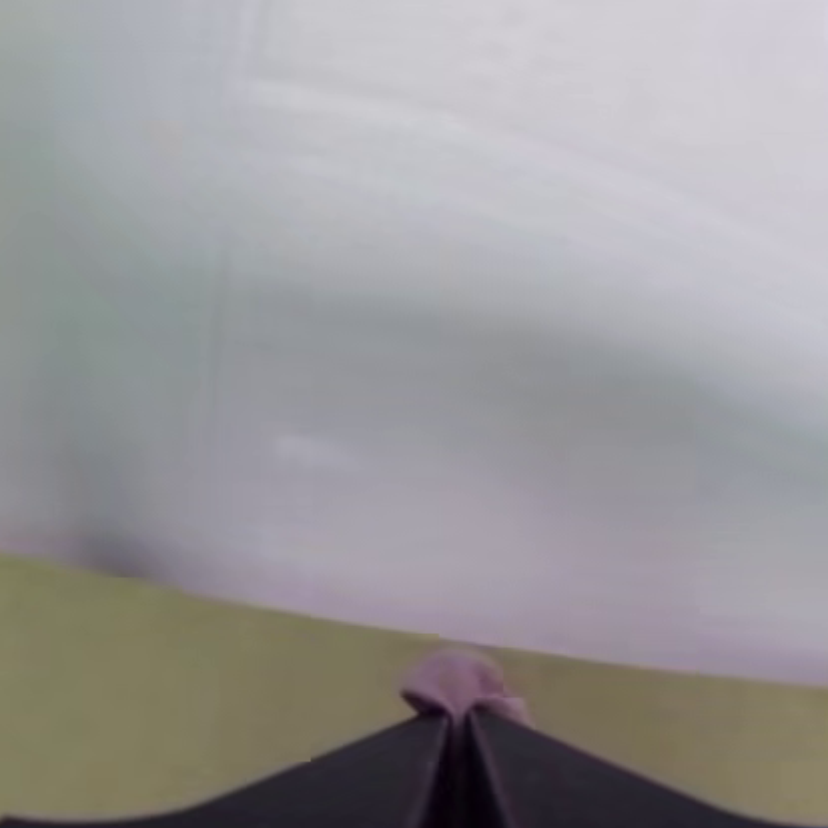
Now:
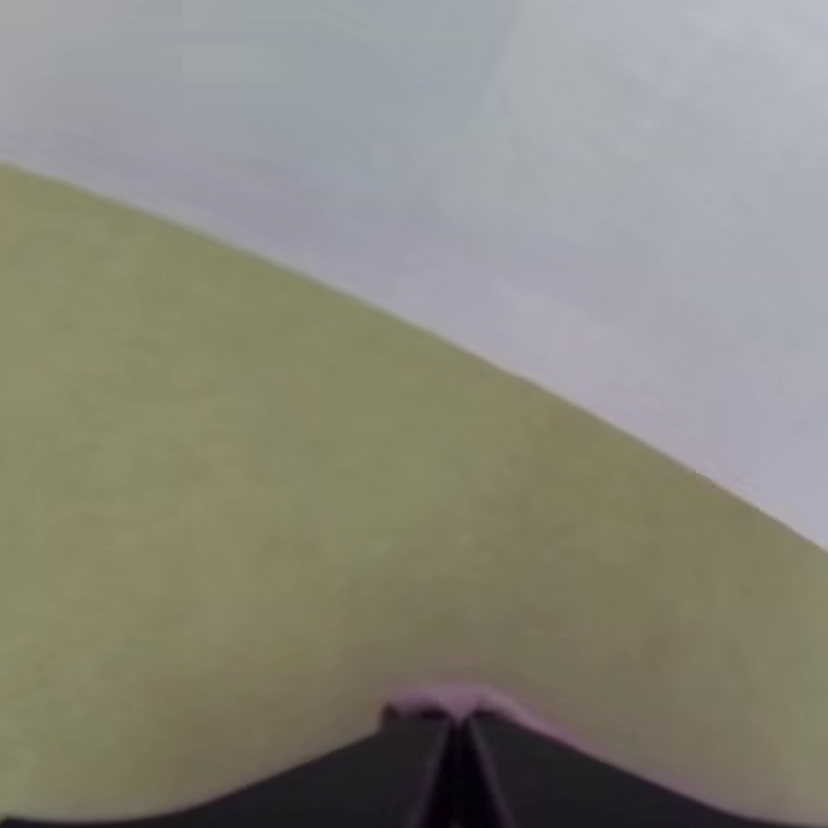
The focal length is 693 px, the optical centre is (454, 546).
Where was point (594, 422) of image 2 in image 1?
[323, 620]
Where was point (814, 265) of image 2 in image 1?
[474, 440]
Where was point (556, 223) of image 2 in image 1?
[278, 465]
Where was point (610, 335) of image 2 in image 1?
[351, 522]
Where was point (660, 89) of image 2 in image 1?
[306, 367]
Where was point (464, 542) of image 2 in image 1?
[245, 734]
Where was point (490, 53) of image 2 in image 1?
[185, 375]
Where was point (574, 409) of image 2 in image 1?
[307, 617]
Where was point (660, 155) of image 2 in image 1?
[326, 407]
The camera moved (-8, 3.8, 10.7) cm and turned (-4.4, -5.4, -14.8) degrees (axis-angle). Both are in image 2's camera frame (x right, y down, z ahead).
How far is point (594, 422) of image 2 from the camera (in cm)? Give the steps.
In image 1: (323, 620)
Lens distortion: small
With the camera's turn undone = (323, 620) rotated by (4.4, 5.4, 14.8) degrees = (382, 539)
Disparity in x = 382 - 594 = -212 px
Pixels from centre = 382 - 454 = -72 px
Depth = (focal length * move right - pixels from centre * move ahead) / disparity = (693 * (-8) - (-72) * 10.7) / (-212) = (-5544 - (-770.4)) / (-212) = -4773.6 / (-212) = 22.5 cm
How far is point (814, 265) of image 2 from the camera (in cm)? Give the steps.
In image 1: (474, 440)
Lens distortion: too large to triangulate
Depth by eye ≈ 22.3 cm
